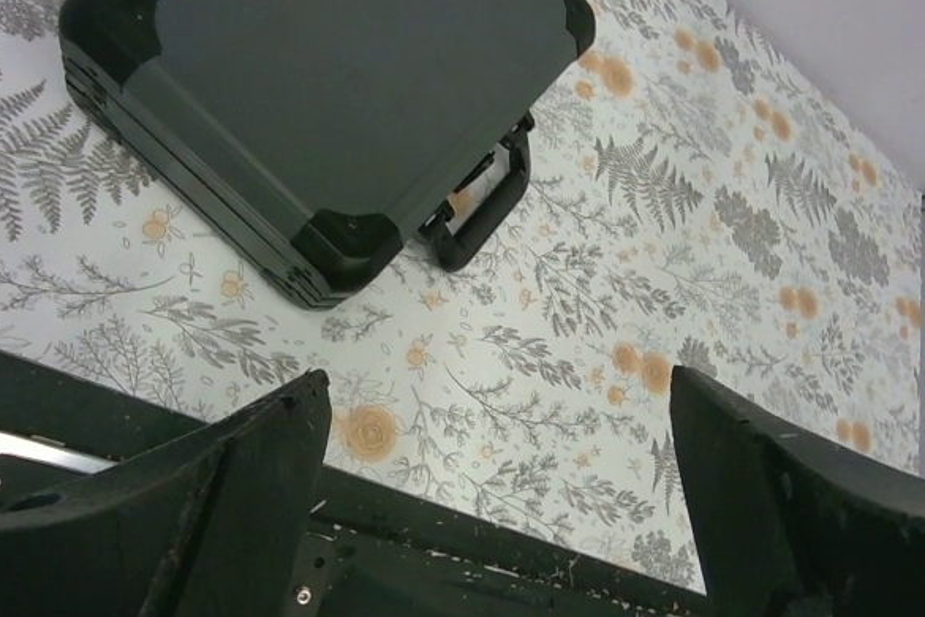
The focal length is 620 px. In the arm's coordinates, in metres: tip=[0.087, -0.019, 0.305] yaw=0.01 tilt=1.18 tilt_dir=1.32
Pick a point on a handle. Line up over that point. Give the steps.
Handle: pixel (481, 208)
Where the gripper would land: (254, 431)
Gap right in the image ~ 0.156 m
Gap up in the image ~ 0.181 m
Image right, in the arm's axes = (cos(yaw), sin(yaw)) = (cos(0.01), sin(0.01)) = (1.000, 0.010)
Image up, in the arm's axes = (-sin(yaw), cos(yaw)) = (-0.010, 1.000)
Move = gap right * image right + gap up * image up = 0.156 * (1.000, 0.010) + 0.181 * (-0.010, 1.000) = (0.154, 0.183) m
New position = tip + move = (0.087, -0.019) + (0.154, 0.183) = (0.241, 0.164) m
Distance to move = sqrt(0.154**2 + 0.183**2) = 0.239 m
Lined up already (within 0.02 m)? 0.239 >= 0.02, so no
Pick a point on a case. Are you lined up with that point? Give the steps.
Case: pixel (323, 65)
Where the gripper would land: (254, 431)
Gap right in the image ~ 0.001 m
Gap up in the image ~ 0.210 m
Image right, in the arm's axes = (cos(yaw), sin(yaw)) = (cos(0.01), sin(0.01)) = (1.000, 0.010)
Image up, in the arm's axes = (-sin(yaw), cos(yaw)) = (-0.010, 1.000)
Move = gap right * image right + gap up * image up = 0.001 * (1.000, 0.010) + 0.210 * (-0.010, 1.000) = (-0.001, 0.210) m
New position = tip + move = (0.087, -0.019) + (-0.001, 0.210) = (0.086, 0.191) m
Distance to move = sqrt((-0.001)**2 + 0.210**2) = 0.210 m
Lined up (within 0.02 m)? 0.210 >= 0.02, so no
